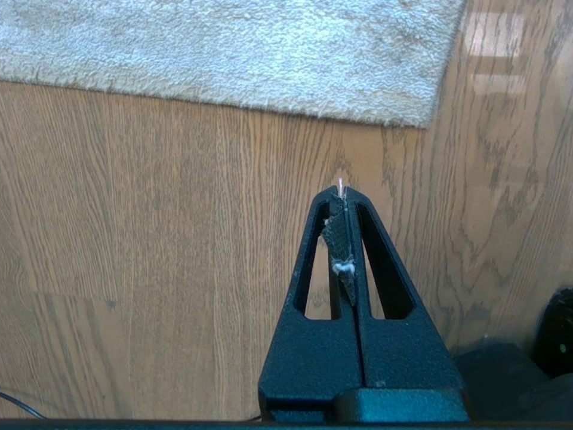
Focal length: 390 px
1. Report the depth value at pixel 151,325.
561 mm
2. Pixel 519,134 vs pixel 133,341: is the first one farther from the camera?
no
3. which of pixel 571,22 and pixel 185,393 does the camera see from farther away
pixel 185,393
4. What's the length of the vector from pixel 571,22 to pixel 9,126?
611 mm
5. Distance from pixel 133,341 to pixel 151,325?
46 mm
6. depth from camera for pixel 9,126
461 mm
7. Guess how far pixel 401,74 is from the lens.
377 mm
